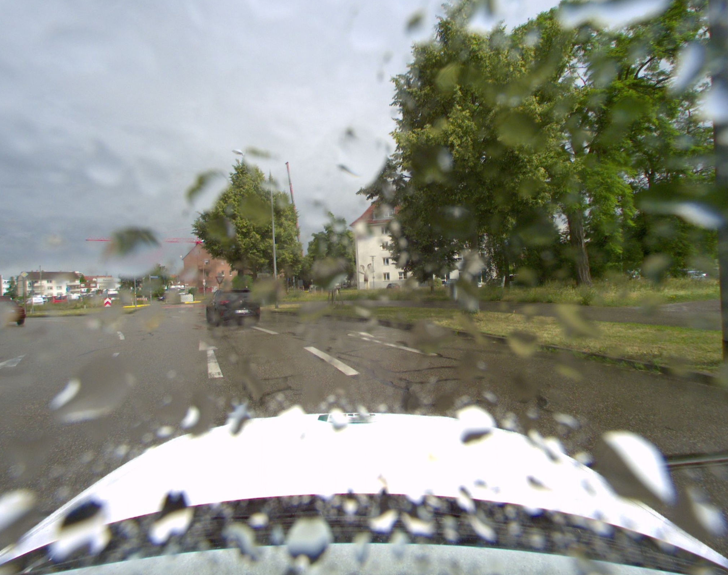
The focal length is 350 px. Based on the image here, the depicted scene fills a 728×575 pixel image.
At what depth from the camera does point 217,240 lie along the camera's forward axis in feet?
84.0

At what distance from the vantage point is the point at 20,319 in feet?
57.9

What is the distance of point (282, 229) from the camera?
26.8 metres

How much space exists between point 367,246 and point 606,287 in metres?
46.1

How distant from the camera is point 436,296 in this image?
23.8 m

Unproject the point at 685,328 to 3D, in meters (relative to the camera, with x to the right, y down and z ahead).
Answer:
(7.73, 0.98, 9.03)

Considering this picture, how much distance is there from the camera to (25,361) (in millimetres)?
7657

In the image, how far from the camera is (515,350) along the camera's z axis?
7675mm

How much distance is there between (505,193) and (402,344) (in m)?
5.60

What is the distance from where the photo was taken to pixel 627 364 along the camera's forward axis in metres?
6.18

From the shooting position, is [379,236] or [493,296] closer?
[493,296]

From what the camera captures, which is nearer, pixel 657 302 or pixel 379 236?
pixel 657 302

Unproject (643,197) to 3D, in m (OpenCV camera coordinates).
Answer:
(16.63, -5.33, 22.00)

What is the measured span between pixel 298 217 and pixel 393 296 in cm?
1883

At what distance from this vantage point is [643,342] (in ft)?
24.3

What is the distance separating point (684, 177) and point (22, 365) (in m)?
29.2

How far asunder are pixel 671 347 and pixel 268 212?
2292cm

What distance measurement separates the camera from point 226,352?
1317 centimetres

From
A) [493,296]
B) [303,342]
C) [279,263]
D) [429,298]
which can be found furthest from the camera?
[279,263]

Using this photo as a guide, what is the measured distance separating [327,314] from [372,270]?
4571 centimetres

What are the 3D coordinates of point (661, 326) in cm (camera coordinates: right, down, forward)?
(765, 98, 962)

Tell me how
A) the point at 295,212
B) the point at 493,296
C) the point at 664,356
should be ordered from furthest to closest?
the point at 295,212
the point at 493,296
the point at 664,356

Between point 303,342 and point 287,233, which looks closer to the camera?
point 303,342
